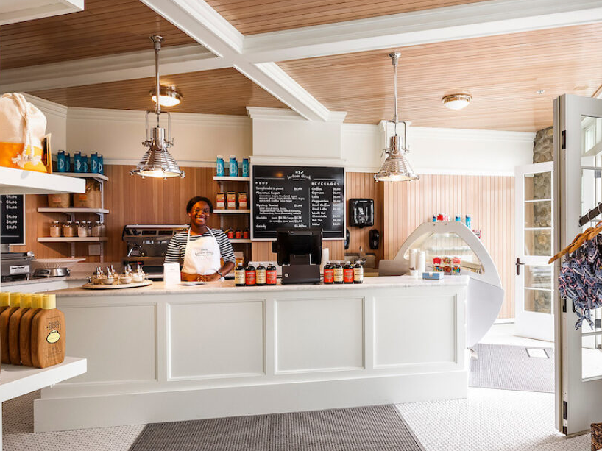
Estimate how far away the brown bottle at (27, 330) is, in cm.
118.8
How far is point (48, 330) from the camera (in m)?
1.210
